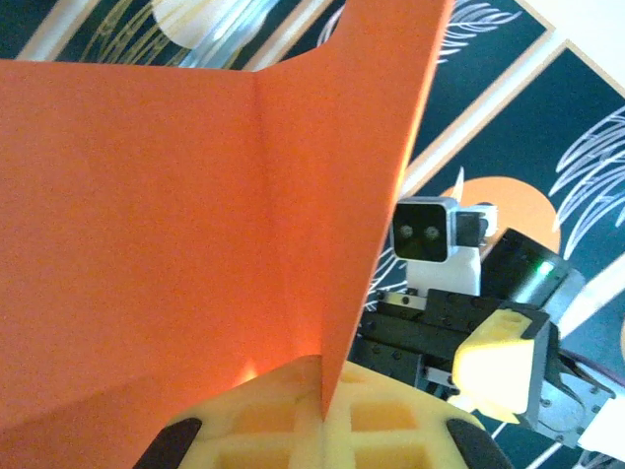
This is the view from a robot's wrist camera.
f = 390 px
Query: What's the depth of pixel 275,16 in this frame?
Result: 71.4 cm.
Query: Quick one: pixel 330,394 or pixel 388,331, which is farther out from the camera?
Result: Pixel 388,331.
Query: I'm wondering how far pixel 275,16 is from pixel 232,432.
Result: 78.4 cm.
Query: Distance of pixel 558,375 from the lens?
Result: 29.8 cm.
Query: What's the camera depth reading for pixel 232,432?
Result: 6.3 cm.
